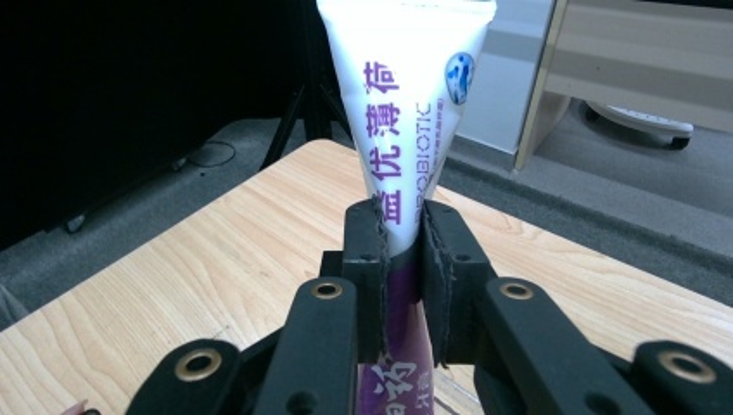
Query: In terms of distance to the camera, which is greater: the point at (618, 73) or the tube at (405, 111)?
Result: The point at (618, 73).
